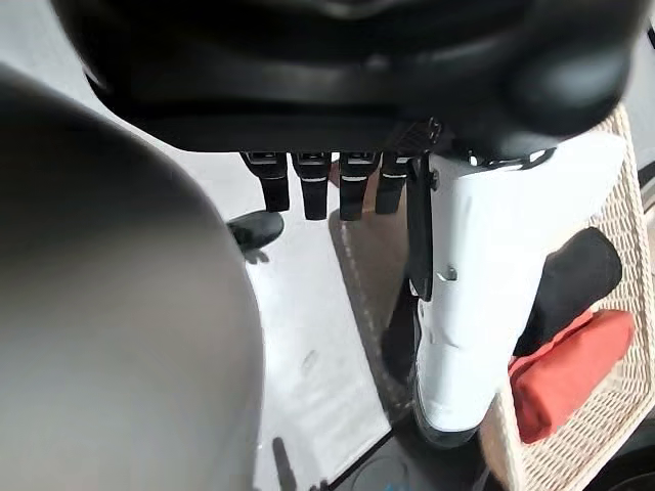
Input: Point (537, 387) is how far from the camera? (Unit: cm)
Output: Point (537, 387) sits about 44.3 cm away.
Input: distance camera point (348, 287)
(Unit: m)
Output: Maybe 0.670 m.
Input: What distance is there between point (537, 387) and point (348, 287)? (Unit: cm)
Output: Roughly 34.7 cm.
